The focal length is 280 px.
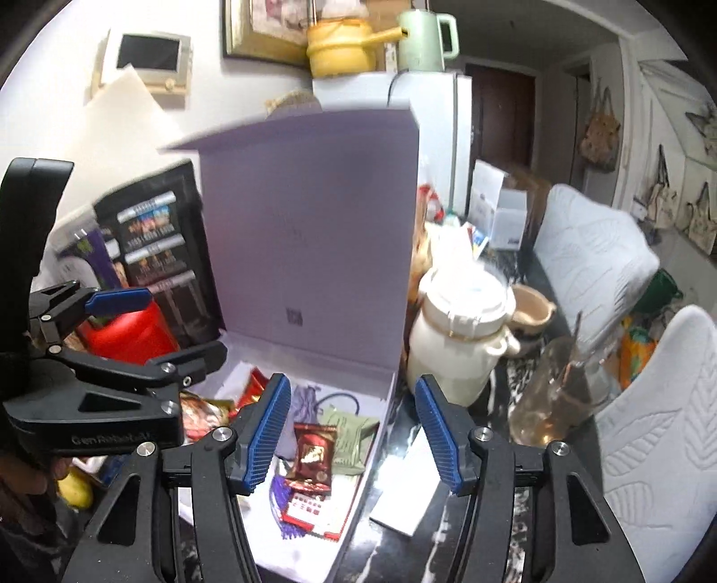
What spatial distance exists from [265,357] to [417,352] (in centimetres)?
18.4

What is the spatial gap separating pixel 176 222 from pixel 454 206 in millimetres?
786

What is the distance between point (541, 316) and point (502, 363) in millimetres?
85

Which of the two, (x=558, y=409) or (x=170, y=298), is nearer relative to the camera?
(x=558, y=409)

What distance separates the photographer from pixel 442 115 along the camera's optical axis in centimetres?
64.1

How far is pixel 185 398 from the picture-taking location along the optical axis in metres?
0.234

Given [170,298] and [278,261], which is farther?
[170,298]

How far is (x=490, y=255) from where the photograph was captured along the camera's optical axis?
572 mm

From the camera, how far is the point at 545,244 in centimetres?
56.6

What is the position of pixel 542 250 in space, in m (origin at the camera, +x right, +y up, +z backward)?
(0.486, 0.144, -0.576)

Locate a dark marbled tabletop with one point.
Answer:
(448, 543)

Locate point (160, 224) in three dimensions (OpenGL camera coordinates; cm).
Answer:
(-22.6, 9.6, -25.7)

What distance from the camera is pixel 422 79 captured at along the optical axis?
1.924 ft

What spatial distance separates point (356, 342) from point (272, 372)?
0.439ft

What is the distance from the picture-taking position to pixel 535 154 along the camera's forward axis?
2434 mm

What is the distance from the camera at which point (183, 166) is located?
0.246 meters

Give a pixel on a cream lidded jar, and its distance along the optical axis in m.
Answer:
(457, 341), 0.220 m

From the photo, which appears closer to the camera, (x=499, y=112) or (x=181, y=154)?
(x=181, y=154)

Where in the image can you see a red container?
[130,337]

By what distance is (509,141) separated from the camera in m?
2.543
